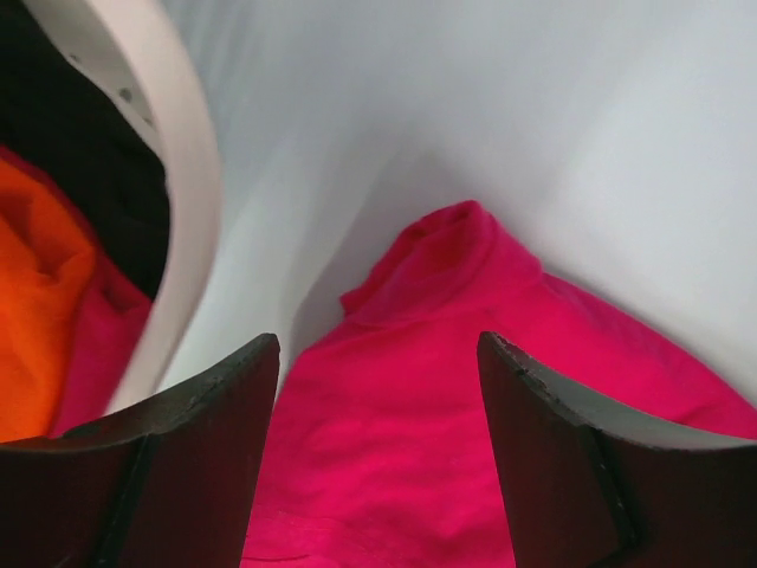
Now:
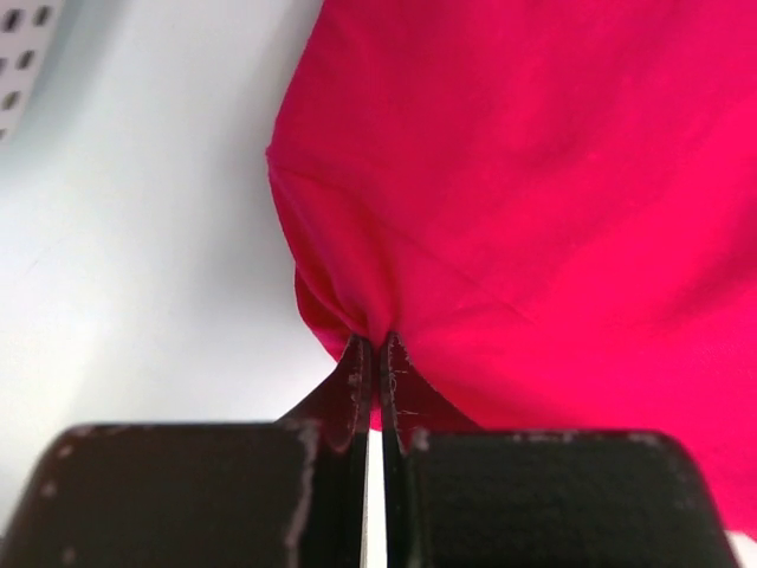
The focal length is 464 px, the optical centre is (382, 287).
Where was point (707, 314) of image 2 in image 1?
out of view
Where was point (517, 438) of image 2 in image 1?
on the gripper
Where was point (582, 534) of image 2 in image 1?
on the gripper
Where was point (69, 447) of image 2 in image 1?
on the gripper
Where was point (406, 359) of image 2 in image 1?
on the gripper
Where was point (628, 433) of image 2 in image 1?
on the gripper
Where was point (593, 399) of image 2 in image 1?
out of view
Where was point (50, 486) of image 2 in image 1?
on the gripper
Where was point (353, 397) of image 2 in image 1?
on the gripper
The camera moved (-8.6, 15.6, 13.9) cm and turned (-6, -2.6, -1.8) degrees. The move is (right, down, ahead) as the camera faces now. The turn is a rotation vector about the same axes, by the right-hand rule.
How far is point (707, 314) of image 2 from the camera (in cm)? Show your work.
Match in image 1: out of view, so can't triangulate
Depth ≈ 15.1 cm
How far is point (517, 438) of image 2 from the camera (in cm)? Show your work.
Match in image 1: it moves with the camera, so can't triangulate
Depth ≈ 3.4 cm
